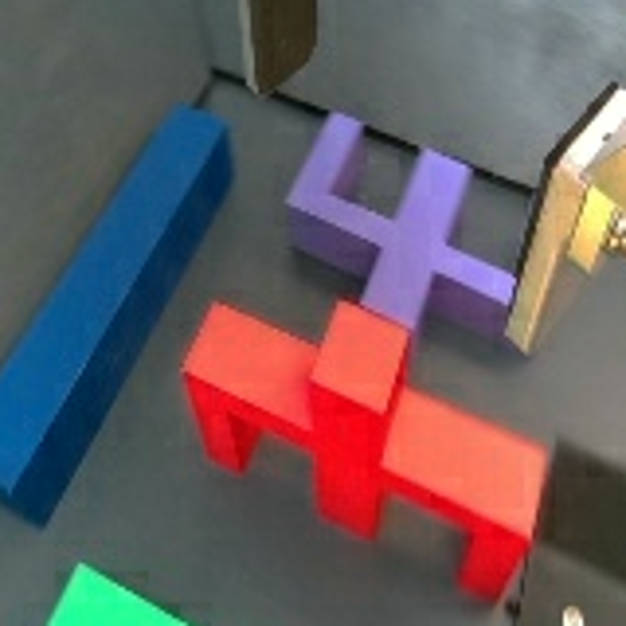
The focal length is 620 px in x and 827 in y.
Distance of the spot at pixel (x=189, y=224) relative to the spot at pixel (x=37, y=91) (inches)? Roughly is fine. About 4 inches.
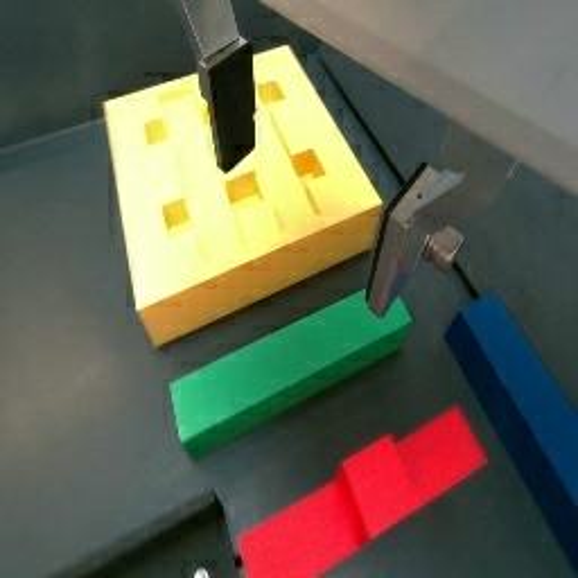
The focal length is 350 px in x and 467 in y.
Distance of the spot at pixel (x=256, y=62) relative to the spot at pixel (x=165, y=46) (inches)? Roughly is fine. About 5 inches.
